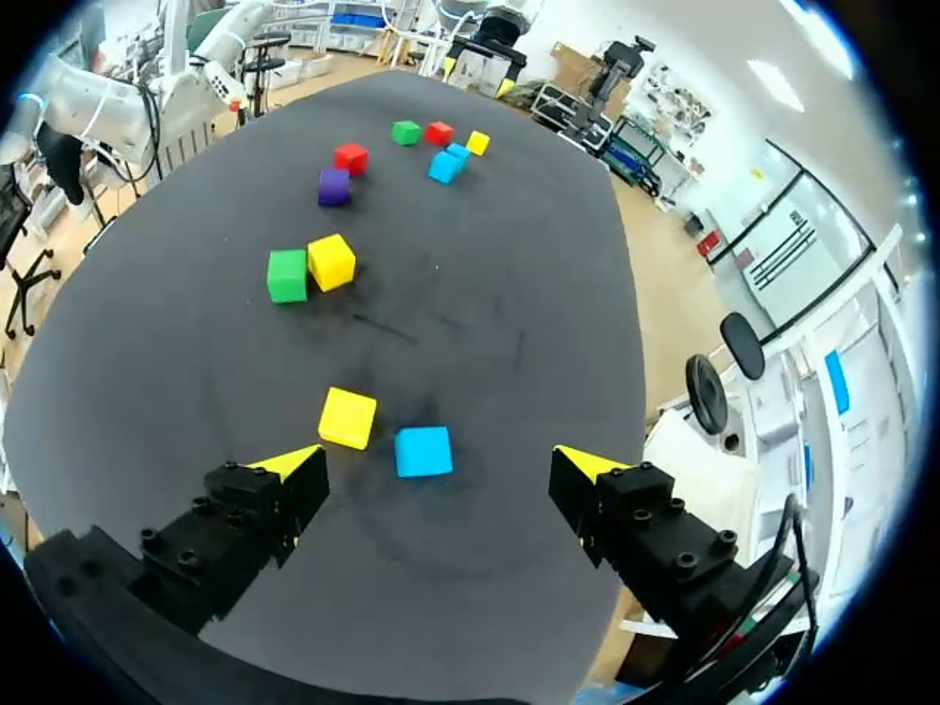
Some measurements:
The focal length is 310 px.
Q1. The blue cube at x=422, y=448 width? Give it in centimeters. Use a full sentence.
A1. Edge to edge, the blue cube at x=422, y=448 spans 3.4 cm.

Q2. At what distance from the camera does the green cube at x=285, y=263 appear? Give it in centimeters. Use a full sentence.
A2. The green cube at x=285, y=263 sits 20.8 cm from the camera.

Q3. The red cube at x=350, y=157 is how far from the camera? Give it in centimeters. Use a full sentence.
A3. The depth of the red cube at x=350, y=157 is 29.8 cm.

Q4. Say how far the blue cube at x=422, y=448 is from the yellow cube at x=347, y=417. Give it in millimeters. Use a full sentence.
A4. The Euclidean distance from the blue cube at x=422, y=448 to the yellow cube at x=347, y=417 measures 49 mm.

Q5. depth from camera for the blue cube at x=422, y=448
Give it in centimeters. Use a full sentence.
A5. In this image, the depth of the blue cube at x=422, y=448 is roughly 18.3 cm.

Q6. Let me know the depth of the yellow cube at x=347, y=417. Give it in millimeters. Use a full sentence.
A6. In camera coordinates, the yellow cube at x=347, y=417 has a depth of 177 mm.

